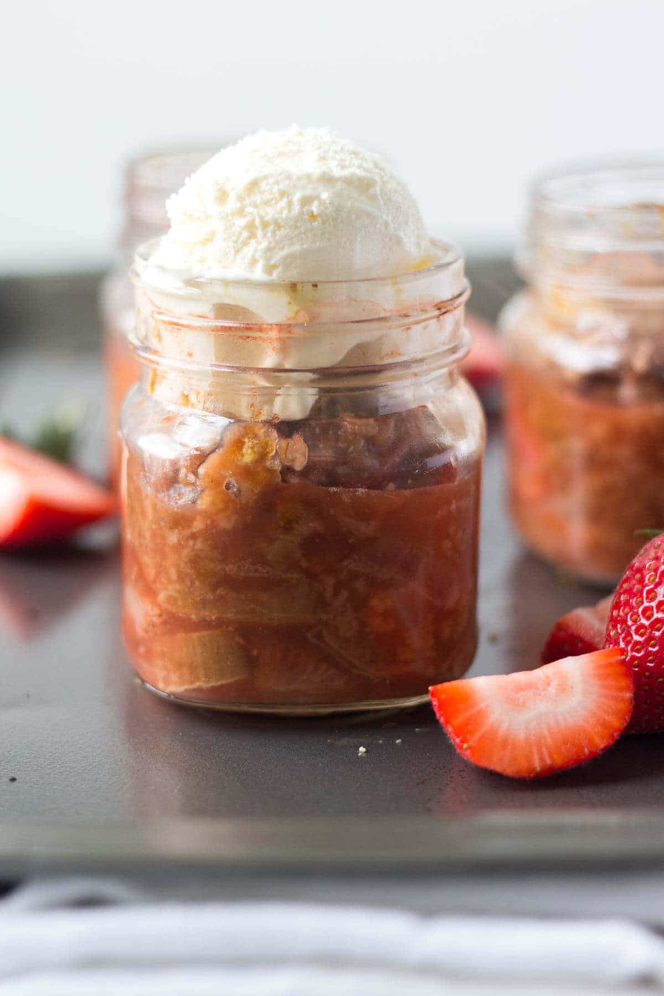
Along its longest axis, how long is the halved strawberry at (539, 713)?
3.5 centimeters.

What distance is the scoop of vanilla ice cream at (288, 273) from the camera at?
37.3 centimeters.

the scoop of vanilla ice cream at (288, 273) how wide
5.2 centimeters.

